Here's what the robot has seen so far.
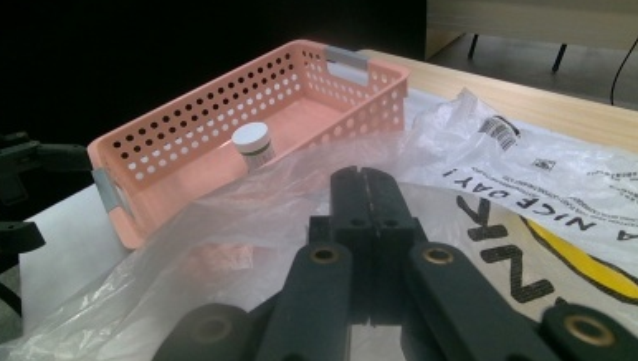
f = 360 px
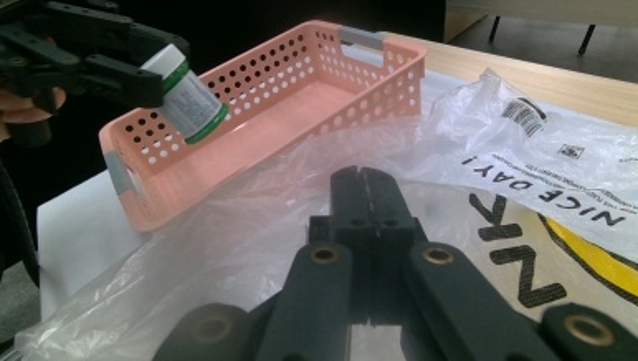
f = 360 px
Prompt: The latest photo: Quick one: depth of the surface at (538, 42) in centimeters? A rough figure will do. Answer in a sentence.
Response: The range from the camera to the surface at (538, 42) is 168 centimeters.

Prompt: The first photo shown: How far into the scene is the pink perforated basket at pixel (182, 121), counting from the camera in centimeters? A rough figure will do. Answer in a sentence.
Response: The pink perforated basket at pixel (182, 121) appears at a camera distance of 45 centimeters.

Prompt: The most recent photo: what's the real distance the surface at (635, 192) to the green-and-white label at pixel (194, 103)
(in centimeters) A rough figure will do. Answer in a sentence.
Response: Measured point to point, the surface at (635, 192) and the green-and-white label at pixel (194, 103) are 31 centimeters apart.

